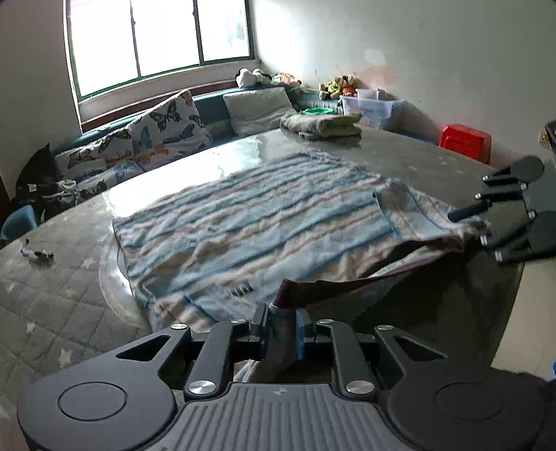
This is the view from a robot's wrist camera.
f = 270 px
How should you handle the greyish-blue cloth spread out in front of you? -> Grip gently, avoid stretching it
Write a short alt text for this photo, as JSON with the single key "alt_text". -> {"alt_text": "A greyish-blue cloth spread on a dark surface, with black robot grippers nearby and a window and cushions behind"}
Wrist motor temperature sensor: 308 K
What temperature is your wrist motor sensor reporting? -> 308 K
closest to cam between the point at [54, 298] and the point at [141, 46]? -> The point at [54, 298].
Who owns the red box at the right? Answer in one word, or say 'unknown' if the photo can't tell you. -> Unknown
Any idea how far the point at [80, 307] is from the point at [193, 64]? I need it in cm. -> Approx. 295.9 cm.
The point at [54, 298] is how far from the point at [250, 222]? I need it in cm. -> Approx. 29.7 cm.
